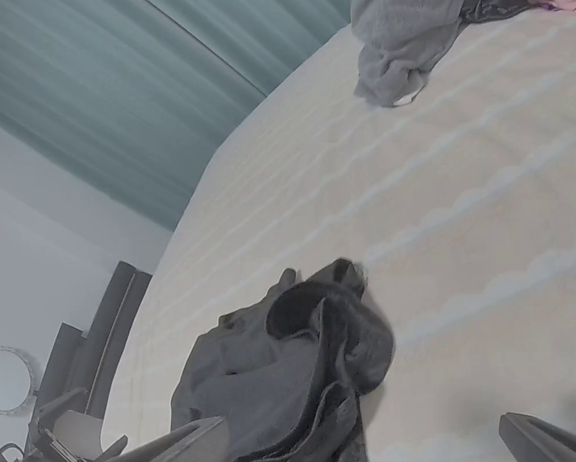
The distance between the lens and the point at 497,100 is 8.5 in.
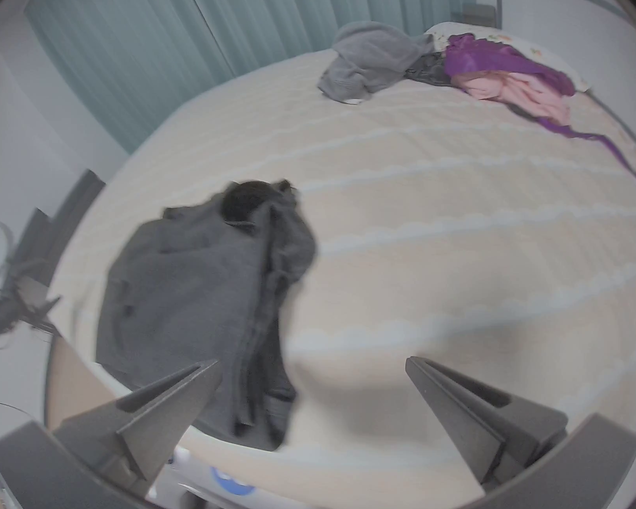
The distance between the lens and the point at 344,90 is 11.1 in.
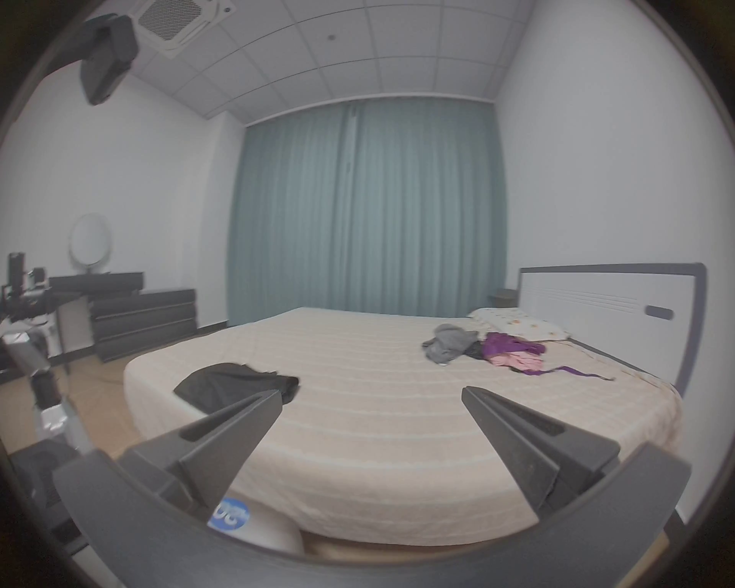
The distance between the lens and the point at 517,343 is 26.3 in.
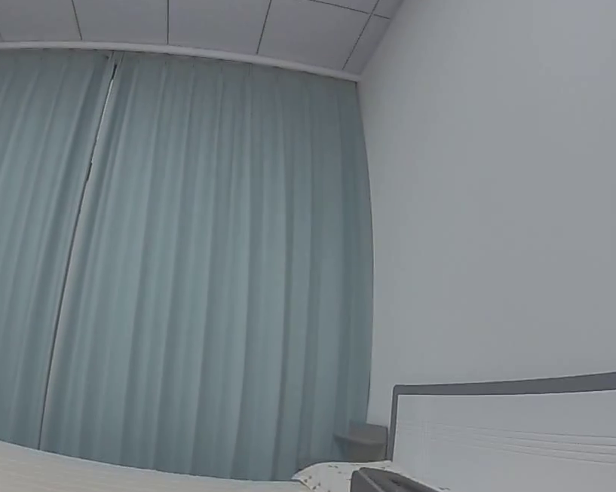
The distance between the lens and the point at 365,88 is 107.9 in.
